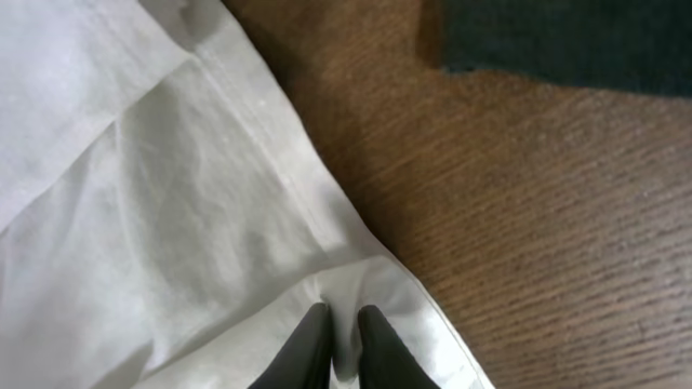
Check the distance from my fingertips to the white cloth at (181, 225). Report lengths in cm.
7.5
